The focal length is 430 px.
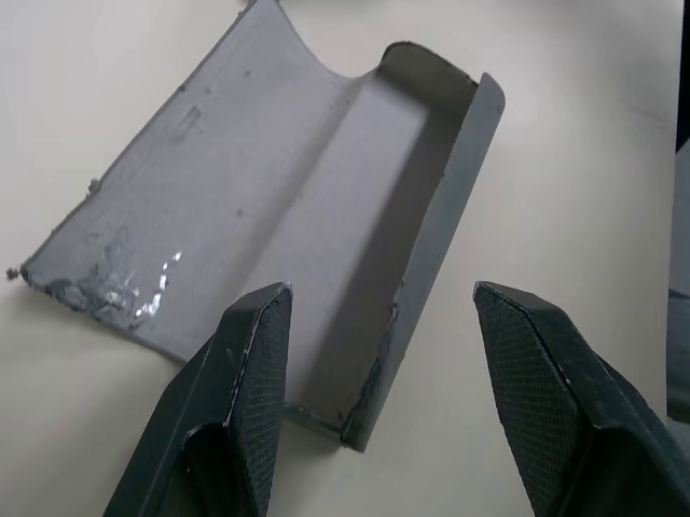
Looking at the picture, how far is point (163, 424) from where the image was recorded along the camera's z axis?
0.197 feet

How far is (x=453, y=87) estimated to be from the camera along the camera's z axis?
7.16 inches

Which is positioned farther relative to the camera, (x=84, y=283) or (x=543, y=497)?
(x=84, y=283)

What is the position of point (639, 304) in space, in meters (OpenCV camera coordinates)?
(0.122, 0.018, 0.176)

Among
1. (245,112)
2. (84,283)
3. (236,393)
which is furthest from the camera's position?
(245,112)

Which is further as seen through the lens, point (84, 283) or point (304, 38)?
point (304, 38)

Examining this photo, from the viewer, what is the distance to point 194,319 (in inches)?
6.10

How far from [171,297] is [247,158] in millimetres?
64

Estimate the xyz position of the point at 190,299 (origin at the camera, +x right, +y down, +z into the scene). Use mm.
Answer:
(-58, 15, 158)

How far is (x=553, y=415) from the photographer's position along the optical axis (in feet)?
0.214

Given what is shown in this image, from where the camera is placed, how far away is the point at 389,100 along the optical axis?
193 mm

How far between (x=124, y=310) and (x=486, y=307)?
122 millimetres

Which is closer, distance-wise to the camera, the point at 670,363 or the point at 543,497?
the point at 543,497

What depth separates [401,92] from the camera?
0.636ft

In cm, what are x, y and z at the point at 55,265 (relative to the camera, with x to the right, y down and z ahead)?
(-9.4, 0.2, 13.5)

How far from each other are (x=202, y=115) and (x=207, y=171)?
23 mm

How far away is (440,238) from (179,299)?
9.8 cm

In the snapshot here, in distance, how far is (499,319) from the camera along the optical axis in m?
0.089

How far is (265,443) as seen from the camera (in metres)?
0.073

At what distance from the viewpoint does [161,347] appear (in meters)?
0.149

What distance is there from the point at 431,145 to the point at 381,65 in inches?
1.70

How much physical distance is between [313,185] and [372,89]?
0.058 meters

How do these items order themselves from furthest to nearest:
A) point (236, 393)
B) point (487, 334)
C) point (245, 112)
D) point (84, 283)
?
1. point (245, 112)
2. point (84, 283)
3. point (487, 334)
4. point (236, 393)
